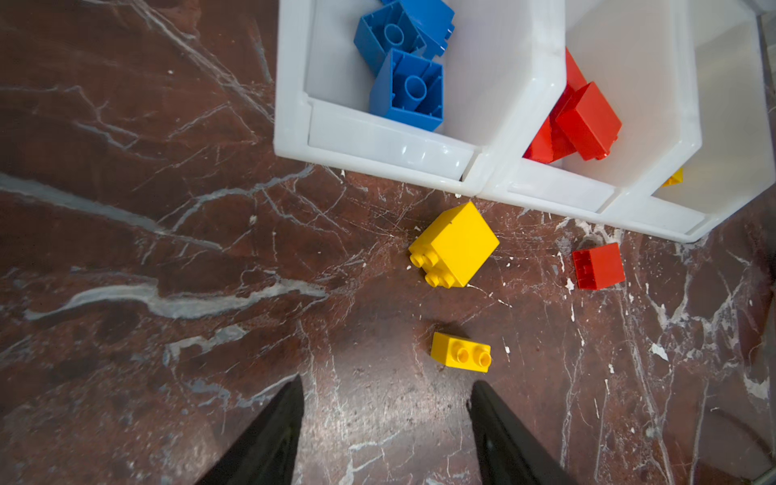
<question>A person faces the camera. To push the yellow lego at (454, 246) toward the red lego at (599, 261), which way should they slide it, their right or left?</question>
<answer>left</answer>
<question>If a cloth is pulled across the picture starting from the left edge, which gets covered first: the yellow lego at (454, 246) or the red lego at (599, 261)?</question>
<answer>the yellow lego</answer>
